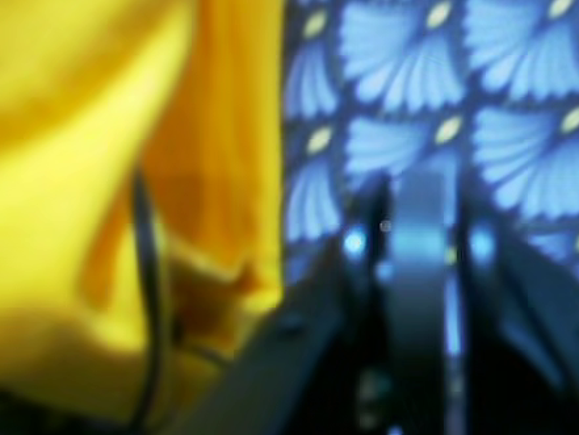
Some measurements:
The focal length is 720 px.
<question>how far away is the surface at (412, 205) from the camera in this shot
Roughly is fine. Tell me briefly.</question>
<answer>Estimated at 10 centimetres.</answer>
<question>What's the range from the camera to the surface at (307, 362)? Roughly is fine. Tell me briefly.</question>
<answer>8 centimetres or so.</answer>
<question>Work out how far the surface at (255, 103) is from the camera's viewpoint. Roughly is fine. Answer in a sentence.</question>
<answer>It's roughly 16 centimetres from the lens.</answer>
<question>From where this photo was taken, how far away is the surface at (26, 195)? Roughly is fine. Tell me briefly.</question>
<answer>Maybe 12 centimetres.</answer>
